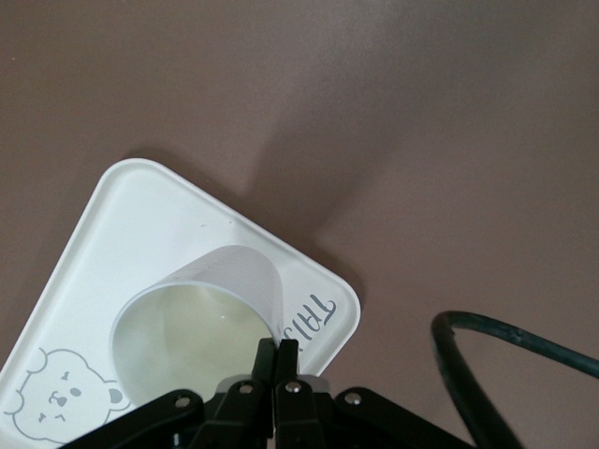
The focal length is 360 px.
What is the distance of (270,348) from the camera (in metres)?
0.149

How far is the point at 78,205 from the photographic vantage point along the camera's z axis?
275 millimetres

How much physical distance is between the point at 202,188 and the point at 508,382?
11.91 inches

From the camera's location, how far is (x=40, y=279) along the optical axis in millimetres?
291

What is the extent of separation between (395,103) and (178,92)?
15.3cm

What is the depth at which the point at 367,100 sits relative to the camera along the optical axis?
0.831 feet

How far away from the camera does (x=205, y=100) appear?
0.836ft

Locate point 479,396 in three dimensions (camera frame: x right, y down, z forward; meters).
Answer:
(0.052, 0.049, 0.104)

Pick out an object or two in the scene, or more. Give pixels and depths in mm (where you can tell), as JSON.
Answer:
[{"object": "black cable", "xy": [511, 334]}, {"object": "bear-print tray", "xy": [112, 225], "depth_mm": 275}]

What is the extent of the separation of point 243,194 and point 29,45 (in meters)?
0.177

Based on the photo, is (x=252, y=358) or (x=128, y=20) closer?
(x=252, y=358)

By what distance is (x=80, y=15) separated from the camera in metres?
0.242

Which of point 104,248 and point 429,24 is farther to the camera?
point 104,248

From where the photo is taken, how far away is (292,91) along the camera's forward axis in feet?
0.828

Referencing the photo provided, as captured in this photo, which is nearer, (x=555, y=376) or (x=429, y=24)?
(x=429, y=24)

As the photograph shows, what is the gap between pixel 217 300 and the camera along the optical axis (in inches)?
9.12

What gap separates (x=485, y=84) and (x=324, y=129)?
0.379ft

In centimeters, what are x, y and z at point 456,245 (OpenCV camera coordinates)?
(12.0, 1.5, 27.9)
